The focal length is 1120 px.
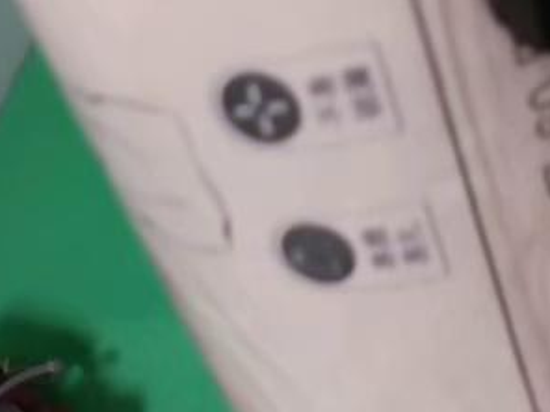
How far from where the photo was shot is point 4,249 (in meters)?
0.490

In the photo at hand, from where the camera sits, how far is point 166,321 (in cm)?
43.5

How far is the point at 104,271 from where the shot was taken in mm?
459

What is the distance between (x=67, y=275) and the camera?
1.530 feet

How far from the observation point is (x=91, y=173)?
49.1 cm

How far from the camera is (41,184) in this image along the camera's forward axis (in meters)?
0.499

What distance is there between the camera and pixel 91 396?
1.415 ft

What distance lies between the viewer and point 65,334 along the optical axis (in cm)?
45.2
